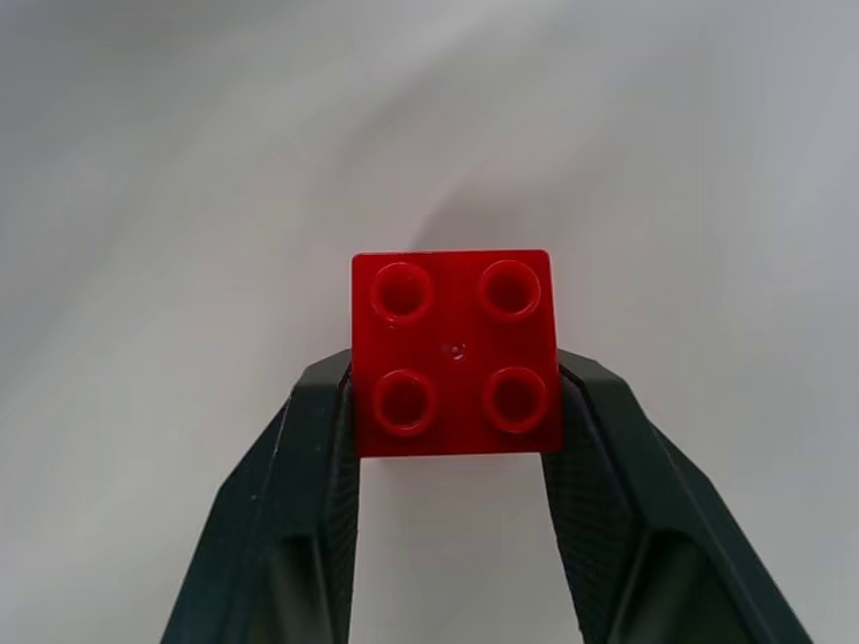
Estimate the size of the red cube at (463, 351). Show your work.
Physical span ≈ 3.1 cm
Opposite edges: (352, 355), (556, 349)
Span in pixels = √((556 - 352)² + (355 - 349)²) = 204 px
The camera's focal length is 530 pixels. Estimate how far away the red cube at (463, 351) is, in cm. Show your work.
Distance from the camera = focal length · physical span / span in pixels = 530 · 3.1 / 204 = 8.1 cm
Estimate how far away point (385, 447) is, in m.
0.079
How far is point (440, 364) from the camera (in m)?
0.080
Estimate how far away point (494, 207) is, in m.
0.124
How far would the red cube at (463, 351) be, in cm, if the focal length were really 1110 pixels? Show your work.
Distance from the camera = focal length · physical span / span in pixels = 1110 · 3.1 / 204 = 16.9 cm
